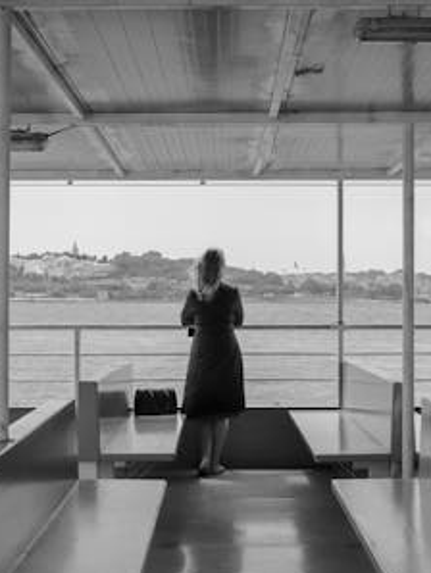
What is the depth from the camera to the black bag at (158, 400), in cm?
821.1
